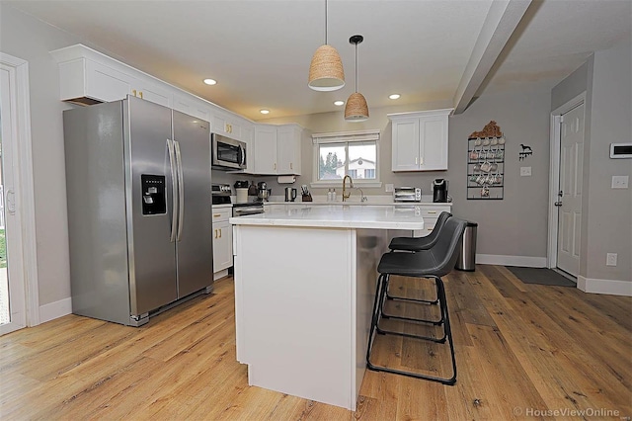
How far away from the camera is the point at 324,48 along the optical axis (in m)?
1.93

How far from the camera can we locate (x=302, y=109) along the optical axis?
202 inches

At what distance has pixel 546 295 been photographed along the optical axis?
3.15 metres

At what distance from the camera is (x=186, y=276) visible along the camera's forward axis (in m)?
2.90

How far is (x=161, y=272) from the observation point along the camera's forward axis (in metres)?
2.63

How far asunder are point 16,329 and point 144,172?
1.54 m

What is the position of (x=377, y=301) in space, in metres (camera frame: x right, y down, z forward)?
(0.40, 0.60, 2.01)

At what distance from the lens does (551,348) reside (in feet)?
6.76

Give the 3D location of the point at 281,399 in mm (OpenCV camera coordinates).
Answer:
(-175, 971, 1579)

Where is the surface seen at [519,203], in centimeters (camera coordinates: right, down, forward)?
(296, -11, 446)

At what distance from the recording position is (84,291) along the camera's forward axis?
264cm

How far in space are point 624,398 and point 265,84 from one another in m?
4.20

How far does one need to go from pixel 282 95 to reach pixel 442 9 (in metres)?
2.51

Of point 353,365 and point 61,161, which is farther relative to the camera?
point 61,161

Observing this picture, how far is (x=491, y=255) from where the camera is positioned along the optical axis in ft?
15.1

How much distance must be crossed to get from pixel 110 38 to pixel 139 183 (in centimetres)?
151

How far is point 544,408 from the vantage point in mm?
1481

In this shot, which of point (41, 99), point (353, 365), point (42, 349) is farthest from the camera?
point (41, 99)

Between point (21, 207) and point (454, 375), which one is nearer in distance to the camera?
point (454, 375)

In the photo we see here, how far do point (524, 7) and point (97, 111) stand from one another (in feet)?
10.4

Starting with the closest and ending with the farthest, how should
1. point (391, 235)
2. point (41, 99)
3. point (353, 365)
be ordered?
point (353, 365) < point (41, 99) < point (391, 235)

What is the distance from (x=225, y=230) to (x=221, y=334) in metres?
1.74

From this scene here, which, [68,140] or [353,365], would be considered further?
[68,140]
